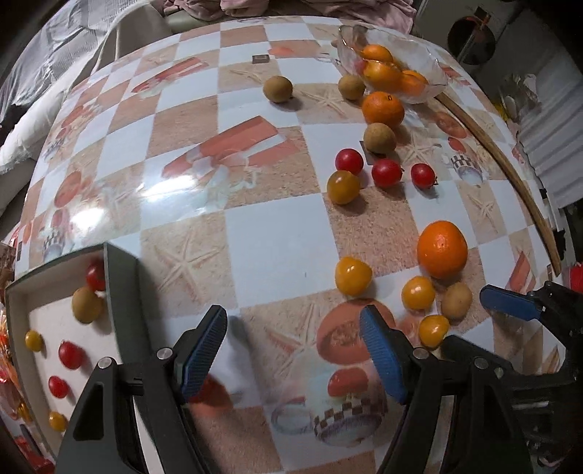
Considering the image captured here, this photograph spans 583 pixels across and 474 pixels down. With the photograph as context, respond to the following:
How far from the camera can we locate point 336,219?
145 mm

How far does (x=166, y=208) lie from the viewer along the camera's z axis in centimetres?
14.0

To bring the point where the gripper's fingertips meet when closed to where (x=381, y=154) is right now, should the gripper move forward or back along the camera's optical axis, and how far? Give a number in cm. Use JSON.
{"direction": "forward", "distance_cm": 3.1}

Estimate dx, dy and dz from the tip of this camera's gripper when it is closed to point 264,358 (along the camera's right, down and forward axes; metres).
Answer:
(-0.017, 0.030, -0.009)

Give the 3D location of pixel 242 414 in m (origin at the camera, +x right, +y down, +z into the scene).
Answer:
(-0.033, 0.104, 0.111)

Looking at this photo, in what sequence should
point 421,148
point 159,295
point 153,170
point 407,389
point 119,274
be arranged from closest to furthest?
point 407,389 < point 119,274 < point 159,295 < point 153,170 < point 421,148

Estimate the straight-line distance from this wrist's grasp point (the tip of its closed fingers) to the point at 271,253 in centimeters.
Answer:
3.5

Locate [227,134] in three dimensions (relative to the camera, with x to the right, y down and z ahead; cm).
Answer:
(-5.2, -9.1, 15.7)

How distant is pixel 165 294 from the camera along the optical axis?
0.414 feet

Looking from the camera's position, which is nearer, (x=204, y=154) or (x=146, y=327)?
(x=146, y=327)

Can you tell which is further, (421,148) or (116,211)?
(421,148)

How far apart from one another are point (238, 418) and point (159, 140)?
0.223 metres

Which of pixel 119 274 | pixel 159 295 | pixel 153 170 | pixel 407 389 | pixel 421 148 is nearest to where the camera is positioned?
pixel 407 389

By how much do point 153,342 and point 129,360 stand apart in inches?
1.17

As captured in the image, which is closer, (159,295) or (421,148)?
(159,295)

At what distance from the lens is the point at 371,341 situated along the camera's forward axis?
0.097m

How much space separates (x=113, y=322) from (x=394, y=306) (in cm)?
16.8

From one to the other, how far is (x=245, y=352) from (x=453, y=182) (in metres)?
0.218

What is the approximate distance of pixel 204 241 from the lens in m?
0.136

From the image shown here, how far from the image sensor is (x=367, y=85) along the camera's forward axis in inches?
6.50

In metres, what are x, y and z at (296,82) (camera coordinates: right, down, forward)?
(0.003, -0.164, 0.179)

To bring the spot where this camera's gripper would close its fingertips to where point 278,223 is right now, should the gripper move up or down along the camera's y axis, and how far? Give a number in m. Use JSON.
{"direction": "up", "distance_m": 0.051}

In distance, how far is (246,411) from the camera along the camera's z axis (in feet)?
0.367

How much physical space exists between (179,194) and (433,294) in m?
0.184

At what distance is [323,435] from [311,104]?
26.0cm

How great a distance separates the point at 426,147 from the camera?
169 millimetres

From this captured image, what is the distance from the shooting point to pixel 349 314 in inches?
5.15
